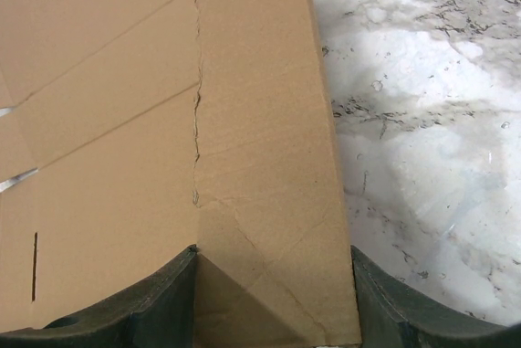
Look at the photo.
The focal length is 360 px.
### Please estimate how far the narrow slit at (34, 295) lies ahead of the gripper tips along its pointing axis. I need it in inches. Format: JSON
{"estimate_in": 2}

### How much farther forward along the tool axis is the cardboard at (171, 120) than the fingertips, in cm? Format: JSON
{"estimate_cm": 13}

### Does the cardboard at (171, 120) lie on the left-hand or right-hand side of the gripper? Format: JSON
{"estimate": "left"}

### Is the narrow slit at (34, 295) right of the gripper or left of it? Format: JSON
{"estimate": "left"}

